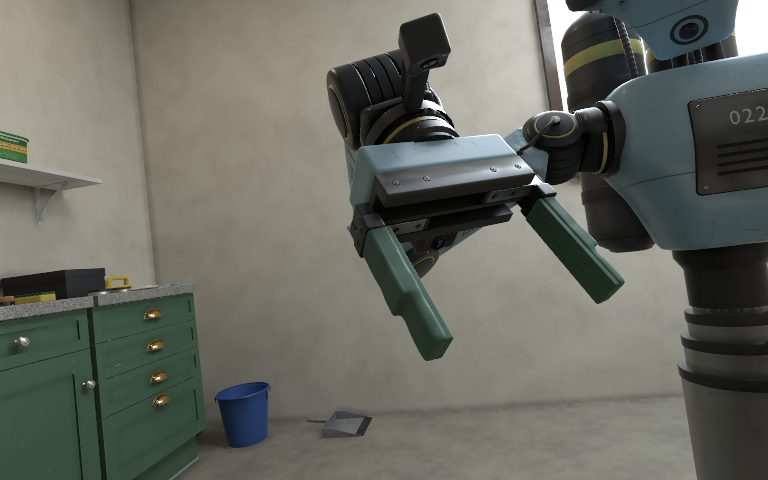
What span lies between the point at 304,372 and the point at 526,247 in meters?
1.46

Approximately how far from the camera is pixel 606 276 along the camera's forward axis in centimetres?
24.3

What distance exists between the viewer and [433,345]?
19.3 centimetres

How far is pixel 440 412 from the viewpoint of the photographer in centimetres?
229.4

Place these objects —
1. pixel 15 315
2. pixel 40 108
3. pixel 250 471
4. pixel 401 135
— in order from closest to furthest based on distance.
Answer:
pixel 401 135 → pixel 15 315 → pixel 250 471 → pixel 40 108

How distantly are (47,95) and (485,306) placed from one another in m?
2.49

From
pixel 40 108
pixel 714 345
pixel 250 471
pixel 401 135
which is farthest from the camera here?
pixel 40 108

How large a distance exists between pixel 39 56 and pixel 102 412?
5.773ft

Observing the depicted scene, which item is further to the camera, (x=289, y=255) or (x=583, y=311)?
(x=289, y=255)

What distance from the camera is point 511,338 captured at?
2.26m

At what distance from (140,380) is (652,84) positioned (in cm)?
195.3

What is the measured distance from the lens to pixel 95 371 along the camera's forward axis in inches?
59.65

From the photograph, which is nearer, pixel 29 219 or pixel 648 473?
pixel 648 473

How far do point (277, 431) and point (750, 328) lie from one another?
224.6cm

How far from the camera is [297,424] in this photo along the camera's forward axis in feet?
7.81

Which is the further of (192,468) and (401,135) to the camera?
(192,468)

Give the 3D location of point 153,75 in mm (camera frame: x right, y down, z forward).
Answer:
(-1484, -1059, 2680)

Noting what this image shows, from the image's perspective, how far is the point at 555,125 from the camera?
0.66 meters

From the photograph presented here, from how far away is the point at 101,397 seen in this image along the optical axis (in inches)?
59.63

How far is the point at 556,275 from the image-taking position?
7.310 ft

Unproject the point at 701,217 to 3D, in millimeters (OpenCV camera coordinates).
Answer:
(461, -33, 605)

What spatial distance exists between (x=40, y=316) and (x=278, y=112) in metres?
1.63

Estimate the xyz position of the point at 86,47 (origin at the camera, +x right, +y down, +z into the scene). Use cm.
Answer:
(-167.4, -108.3, 234.3)
